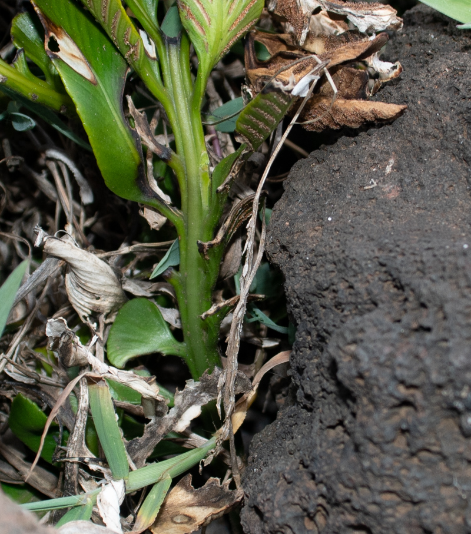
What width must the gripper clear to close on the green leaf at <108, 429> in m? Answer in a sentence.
The green leaf at <108, 429> is roughly 0.007 m across.

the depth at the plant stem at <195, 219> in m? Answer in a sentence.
In this image, the depth of the plant stem at <195, 219> is roughly 0.231 m.

